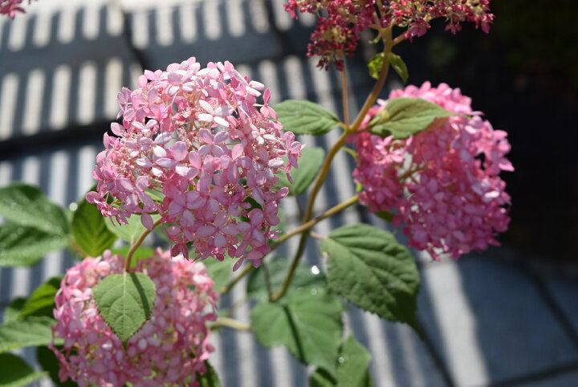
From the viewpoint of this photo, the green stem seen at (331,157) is 0.62 metres away.
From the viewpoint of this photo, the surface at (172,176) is 0.51 metres away.
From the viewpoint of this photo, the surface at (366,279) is 0.64 metres away.
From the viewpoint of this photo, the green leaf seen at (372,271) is 0.64 metres away.
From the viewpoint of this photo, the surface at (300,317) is 0.73 metres away.
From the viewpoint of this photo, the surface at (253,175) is 0.51 metres away.
